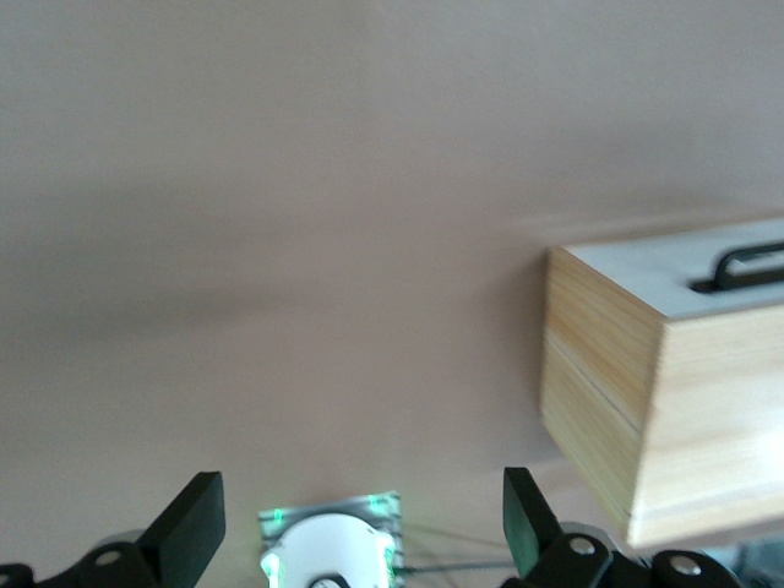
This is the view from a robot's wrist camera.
**Tell me which way, left or right, the TCP should go for the handle at (725,281).**
Right

**Measured only along the gripper's pointing direction, how far away from the fingertips is the handle at (725,281)? Roughly is fine.**
255 mm

